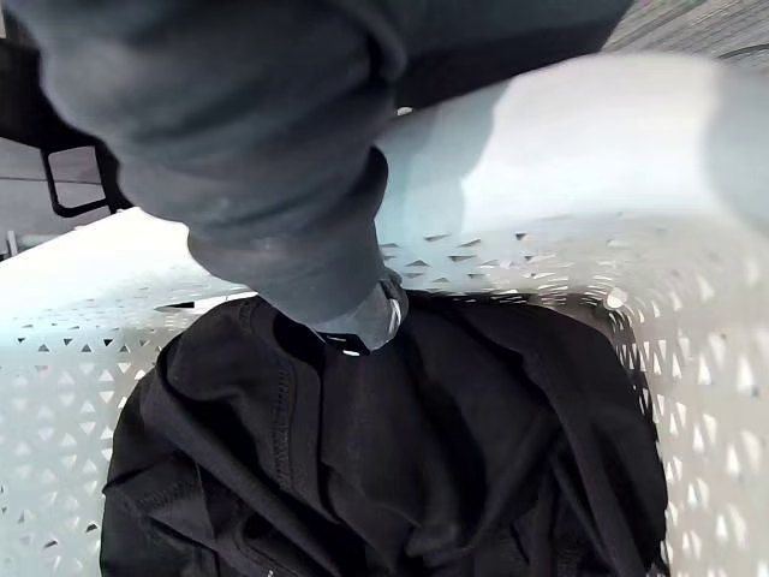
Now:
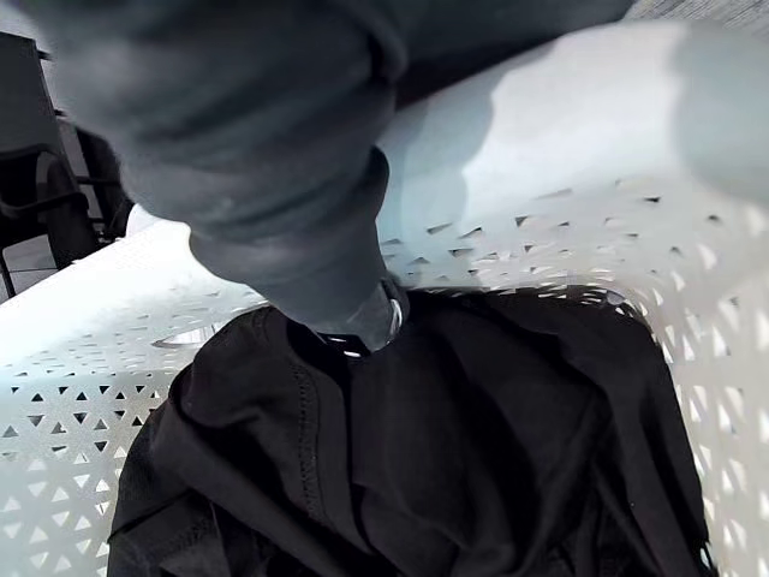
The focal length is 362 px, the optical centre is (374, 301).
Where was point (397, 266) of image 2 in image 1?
moved
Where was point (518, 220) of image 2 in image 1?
moved
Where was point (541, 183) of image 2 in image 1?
moved
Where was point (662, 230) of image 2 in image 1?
moved
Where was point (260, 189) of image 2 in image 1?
on the gripper
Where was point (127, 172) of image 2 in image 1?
on the gripper
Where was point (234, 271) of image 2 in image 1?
on the gripper
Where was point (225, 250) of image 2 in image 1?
on the gripper
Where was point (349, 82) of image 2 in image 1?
on the gripper
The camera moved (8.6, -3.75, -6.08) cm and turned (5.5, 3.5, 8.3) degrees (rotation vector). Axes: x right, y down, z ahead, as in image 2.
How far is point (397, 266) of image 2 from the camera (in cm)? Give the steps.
Match in image 1: it moved, so can't triangulate
Depth by eye: about 9.4 cm
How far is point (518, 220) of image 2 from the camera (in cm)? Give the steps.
Match in image 1: it moved, so can't triangulate
Depth by eye: about 7.4 cm
